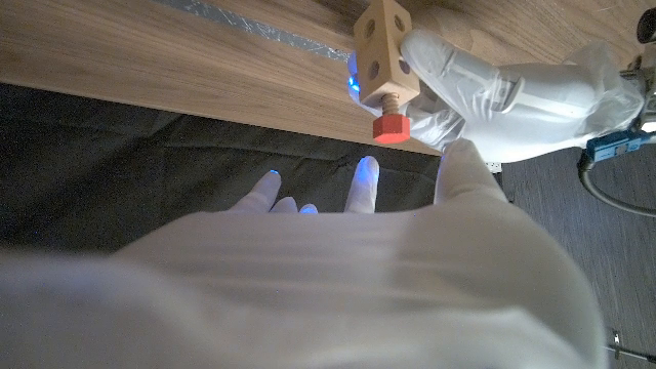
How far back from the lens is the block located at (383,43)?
The camera is 14.1 cm from the block located at (383,43).
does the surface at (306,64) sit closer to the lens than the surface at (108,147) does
yes
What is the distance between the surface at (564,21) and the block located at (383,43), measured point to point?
Close to 27.9 cm.
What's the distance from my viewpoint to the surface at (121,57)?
Roughly 29.0 cm.
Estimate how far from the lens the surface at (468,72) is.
About 13.7 cm.
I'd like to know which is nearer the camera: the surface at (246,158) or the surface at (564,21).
The surface at (564,21) sits closer.
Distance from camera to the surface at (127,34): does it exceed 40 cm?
no
